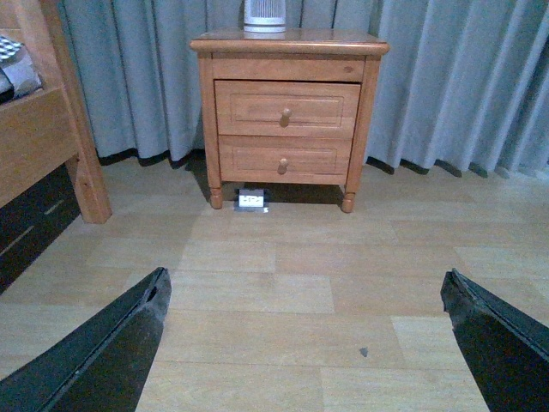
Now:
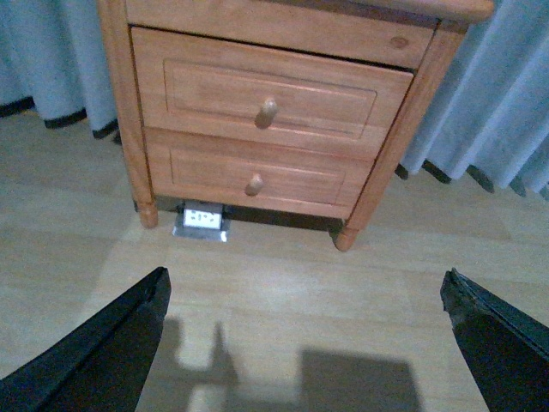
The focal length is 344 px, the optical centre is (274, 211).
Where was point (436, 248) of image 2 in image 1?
hidden
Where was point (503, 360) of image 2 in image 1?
on the gripper
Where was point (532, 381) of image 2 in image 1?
on the gripper
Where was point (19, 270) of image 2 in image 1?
hidden
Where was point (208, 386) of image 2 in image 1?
out of view
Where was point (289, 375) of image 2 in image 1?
out of view
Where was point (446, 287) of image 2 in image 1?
on the gripper
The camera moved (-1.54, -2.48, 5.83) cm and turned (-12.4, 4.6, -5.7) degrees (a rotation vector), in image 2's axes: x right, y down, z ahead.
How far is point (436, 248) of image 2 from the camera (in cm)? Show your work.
Match in image 1: hidden, so can't triangulate
Depth ≈ 77.4 cm
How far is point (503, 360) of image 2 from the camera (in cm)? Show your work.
Match in image 1: it moves with the camera, so can't triangulate
Depth ≈ 7.8 cm
